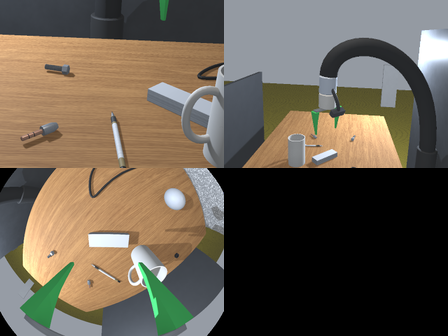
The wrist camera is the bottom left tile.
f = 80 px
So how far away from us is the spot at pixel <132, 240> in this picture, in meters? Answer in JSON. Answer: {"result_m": 0.232}
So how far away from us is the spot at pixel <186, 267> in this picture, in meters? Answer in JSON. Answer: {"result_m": 0.374}
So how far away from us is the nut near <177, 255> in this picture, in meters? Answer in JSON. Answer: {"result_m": 0.253}
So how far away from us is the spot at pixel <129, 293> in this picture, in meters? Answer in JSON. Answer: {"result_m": 0.360}
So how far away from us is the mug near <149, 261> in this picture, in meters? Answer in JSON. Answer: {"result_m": 0.159}
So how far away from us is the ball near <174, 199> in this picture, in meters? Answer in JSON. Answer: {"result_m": 0.119}
